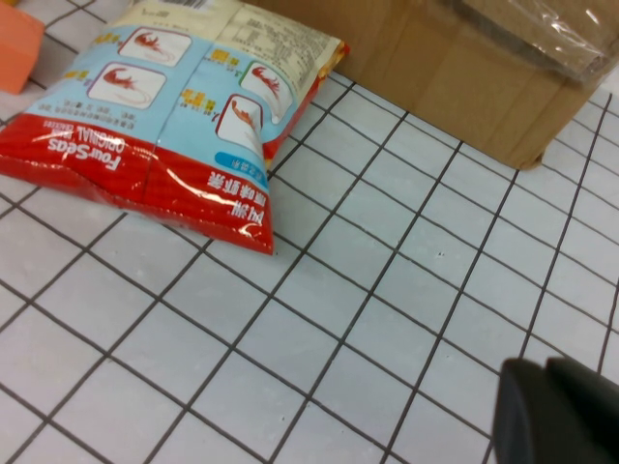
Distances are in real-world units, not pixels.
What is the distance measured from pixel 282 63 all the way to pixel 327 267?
0.418 feet

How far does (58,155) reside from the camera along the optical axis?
11.81 inches

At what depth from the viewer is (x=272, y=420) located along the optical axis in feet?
0.964

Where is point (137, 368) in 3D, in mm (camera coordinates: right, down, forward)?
(-84, 61, 292)

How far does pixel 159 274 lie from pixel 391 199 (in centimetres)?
16.6

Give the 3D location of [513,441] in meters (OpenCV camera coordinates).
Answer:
(0.036, 0.035, 0.105)

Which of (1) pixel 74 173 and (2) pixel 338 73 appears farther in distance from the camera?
(2) pixel 338 73

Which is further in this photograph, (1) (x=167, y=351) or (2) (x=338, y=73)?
(2) (x=338, y=73)

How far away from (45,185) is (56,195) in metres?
0.021

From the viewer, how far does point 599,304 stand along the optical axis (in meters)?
0.394

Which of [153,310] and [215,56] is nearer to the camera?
[153,310]

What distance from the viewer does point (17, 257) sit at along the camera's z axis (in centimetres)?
30.8

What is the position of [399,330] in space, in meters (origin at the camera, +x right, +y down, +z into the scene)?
(0.054, 0.050, 0.343)

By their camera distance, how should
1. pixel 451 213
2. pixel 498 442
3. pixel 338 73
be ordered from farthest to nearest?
pixel 338 73, pixel 451 213, pixel 498 442

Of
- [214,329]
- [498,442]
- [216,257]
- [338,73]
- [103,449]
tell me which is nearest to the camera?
[498,442]

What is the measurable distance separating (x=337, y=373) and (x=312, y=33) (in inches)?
9.07

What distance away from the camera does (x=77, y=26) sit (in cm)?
42.0

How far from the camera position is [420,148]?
43.8cm

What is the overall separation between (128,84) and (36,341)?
0.461ft

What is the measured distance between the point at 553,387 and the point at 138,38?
31.2 cm

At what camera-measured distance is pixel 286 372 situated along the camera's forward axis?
310 millimetres

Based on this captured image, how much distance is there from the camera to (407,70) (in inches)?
16.91

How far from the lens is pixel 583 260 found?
41.4 cm
